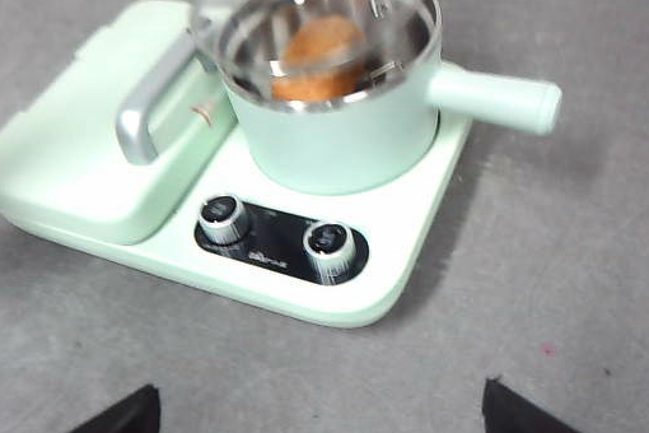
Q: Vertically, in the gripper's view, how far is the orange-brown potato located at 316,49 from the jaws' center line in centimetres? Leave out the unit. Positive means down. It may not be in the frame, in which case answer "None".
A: -6.7
